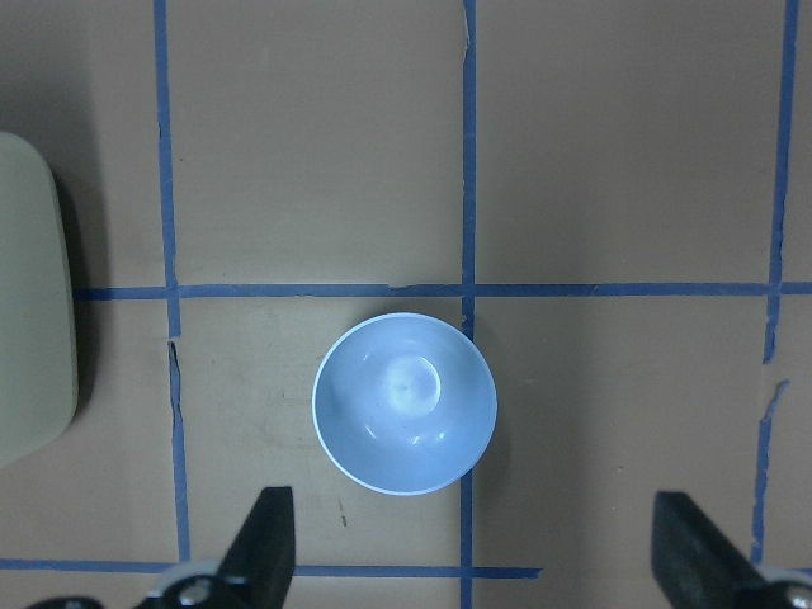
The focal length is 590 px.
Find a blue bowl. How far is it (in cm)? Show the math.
Position in the image: (404, 392)
Edge pixels: (312, 404), (496, 404)
Size in the image = 496 - 312 = 184 px
True size ≈ 14.1 cm
Distance = focal length × true size / size in the image = 590 × 14.1 / 184 = 45.2 cm
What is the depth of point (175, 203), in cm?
47.7
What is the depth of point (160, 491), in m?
0.507
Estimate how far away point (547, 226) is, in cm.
46.6
